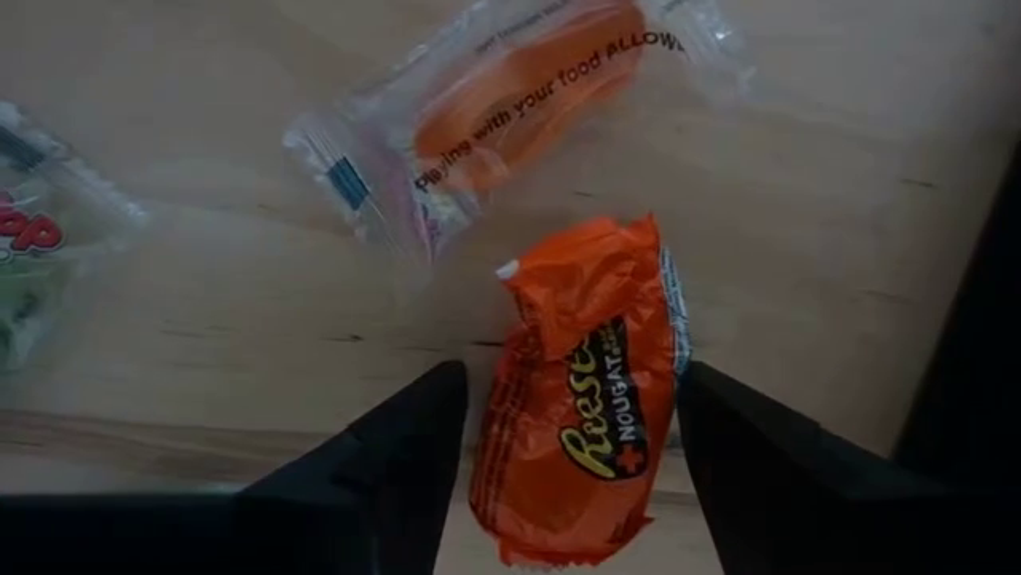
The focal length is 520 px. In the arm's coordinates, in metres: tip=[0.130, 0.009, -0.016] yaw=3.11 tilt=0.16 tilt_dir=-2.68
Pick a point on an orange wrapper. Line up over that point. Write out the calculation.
Orange wrapper: pixel (597, 350)
Going straight down, the gripper lands at: (565, 378)
Error right in the image ≈ 0.002 m
Error up in the image ≈ 0.012 m
Image right, in the arm's axes = (cos(yaw), sin(yaw)) = (cos(3.11), sin(3.11)) = (-1.000, 0.032)
Image up, in the arm's axes = (-sin(yaw), cos(yaw)) = (-0.032, -1.000)
Move = error right × image right + error up × image up = 0.002 × (-1.000, 0.032) + 0.012 × (-0.032, -1.000) = (-0.002, -0.012) m
Target = tip + move = (0.130, 0.009) + (-0.002, -0.012) = (0.128, -0.003) m
Distance to move = √((-0.002)² + (-0.012)²) = 0.012 m
Lined up before the move (within 0.02 m)? 0.012 < 0.02, so yes
